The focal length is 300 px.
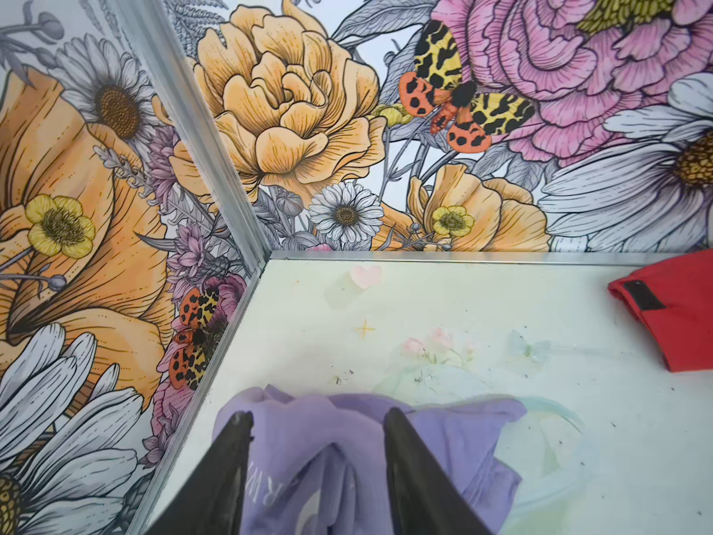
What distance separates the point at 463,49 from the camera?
335 mm

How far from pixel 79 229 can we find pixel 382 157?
37.5cm

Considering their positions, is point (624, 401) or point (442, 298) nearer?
point (624, 401)

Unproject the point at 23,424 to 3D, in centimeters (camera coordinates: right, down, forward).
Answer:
(-30.2, 13.5, 24.0)

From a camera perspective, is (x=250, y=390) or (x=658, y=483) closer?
(x=658, y=483)

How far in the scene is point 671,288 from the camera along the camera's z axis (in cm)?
37.2

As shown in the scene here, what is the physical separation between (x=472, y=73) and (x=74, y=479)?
23.26 inches

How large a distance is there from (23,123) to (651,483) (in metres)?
0.623

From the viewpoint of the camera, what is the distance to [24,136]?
0.756ft

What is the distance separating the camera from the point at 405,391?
371 mm

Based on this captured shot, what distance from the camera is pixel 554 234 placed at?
0.478m

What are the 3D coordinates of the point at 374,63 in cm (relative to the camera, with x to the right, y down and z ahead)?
(2.0, -22.5, 35.4)

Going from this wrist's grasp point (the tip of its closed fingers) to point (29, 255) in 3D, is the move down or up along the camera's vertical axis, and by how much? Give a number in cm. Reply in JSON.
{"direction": "up", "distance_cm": 5.7}

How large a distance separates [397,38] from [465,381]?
0.370 metres

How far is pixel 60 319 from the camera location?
26.4 centimetres

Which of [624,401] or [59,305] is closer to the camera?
[59,305]

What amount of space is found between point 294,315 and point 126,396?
0.235m

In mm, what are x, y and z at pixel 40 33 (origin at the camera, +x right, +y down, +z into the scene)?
(-294, -204, 238)

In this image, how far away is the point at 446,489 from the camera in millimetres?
68

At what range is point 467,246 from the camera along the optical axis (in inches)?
20.48

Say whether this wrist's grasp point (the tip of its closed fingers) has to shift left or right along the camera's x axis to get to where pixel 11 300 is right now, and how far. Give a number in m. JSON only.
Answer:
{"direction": "left", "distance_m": 0.289}

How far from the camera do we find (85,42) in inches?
10.87

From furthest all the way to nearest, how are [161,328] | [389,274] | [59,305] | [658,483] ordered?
[389,274] > [161,328] > [658,483] > [59,305]

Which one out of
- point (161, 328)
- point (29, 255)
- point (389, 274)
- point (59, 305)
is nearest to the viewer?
point (29, 255)

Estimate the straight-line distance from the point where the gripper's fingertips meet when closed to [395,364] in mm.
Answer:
312

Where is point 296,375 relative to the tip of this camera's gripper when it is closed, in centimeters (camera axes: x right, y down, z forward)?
(-7.0, 8.8, 30.7)

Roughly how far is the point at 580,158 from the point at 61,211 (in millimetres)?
580
